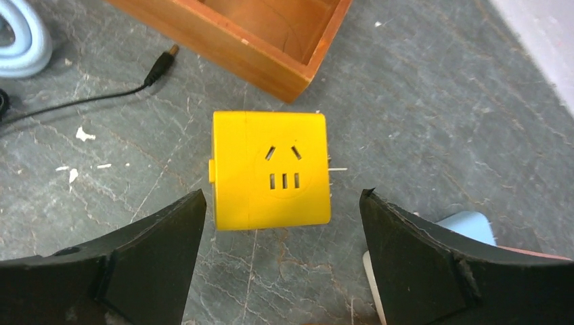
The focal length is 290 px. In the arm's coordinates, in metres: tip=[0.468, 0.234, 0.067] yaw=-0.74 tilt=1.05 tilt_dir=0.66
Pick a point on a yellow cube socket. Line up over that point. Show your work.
Yellow cube socket: at (268, 164)
Spot straight below the gripper: (282, 196)
Offset right in the picture ≈ -0.009 m
Offset up in the picture ≈ 0.016 m
Picture right, in the arm's axes = (cos(yaw), sin(yaw)) = (cos(-0.74), sin(-0.74)) = (0.738, -0.674)
Picture up, in the arm's axes = (-sin(yaw), cos(yaw)) = (0.674, 0.738)
Move = offset right × picture right + offset up × picture up = -0.009 × (0.738, -0.674) + 0.016 × (0.674, 0.738) = (0.004, 0.018) m
New position = tip + move = (0.468, 0.234) + (0.004, 0.018) = (0.472, 0.252) m
Length of the move = √(0.004² + 0.018²) = 0.018 m
Lined up already (within 0.02 m)? 0.018 < 0.02, so yes
